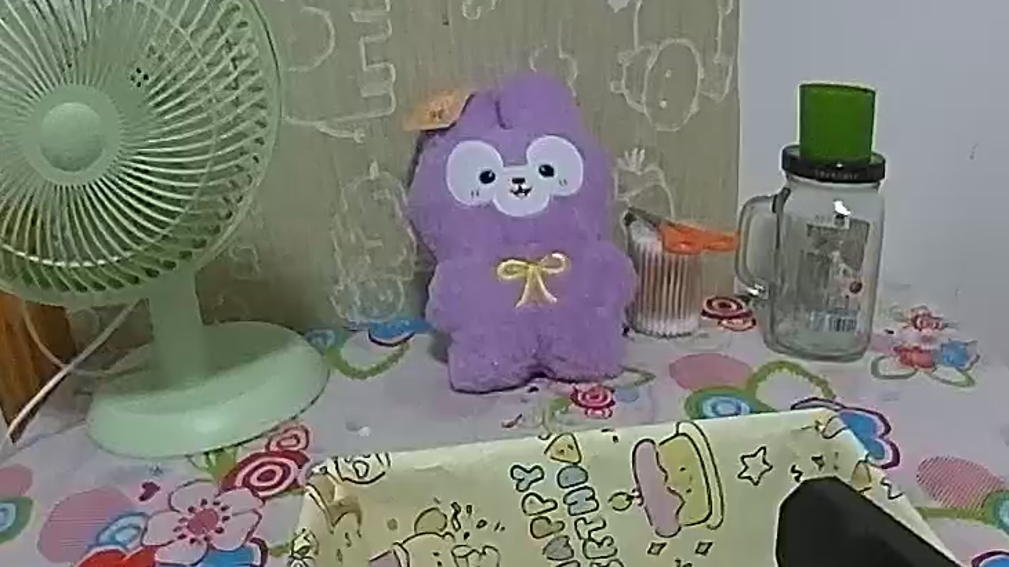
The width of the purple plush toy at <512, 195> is 121 millimeters.
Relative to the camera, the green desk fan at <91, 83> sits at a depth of 355 millimeters.
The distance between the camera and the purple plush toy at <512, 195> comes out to 536 millimeters.
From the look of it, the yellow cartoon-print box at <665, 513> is 312 millimeters from the camera.
